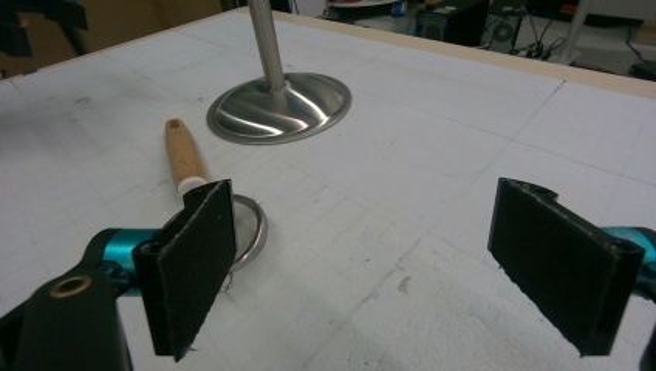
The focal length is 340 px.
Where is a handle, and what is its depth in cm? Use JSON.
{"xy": [184, 163], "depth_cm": 24.7}
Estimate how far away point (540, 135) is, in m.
0.260
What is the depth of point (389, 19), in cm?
268.0
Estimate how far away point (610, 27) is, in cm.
213.3
